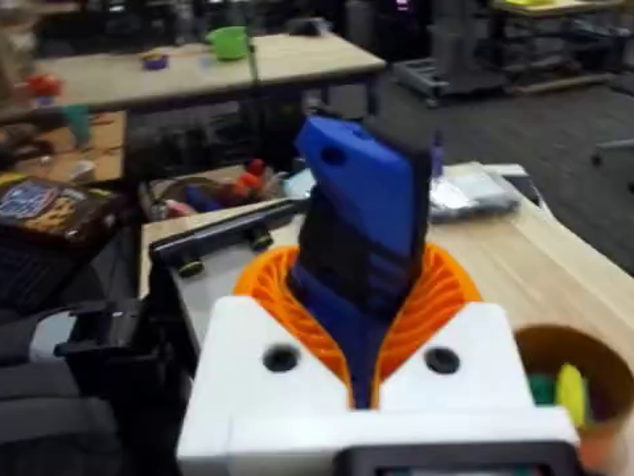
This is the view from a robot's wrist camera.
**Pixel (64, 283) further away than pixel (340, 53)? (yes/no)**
No.

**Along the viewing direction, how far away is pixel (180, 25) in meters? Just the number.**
4.26

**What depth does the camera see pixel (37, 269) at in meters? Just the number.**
0.90

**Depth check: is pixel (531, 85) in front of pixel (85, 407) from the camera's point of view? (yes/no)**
No.

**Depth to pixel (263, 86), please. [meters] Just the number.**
2.27

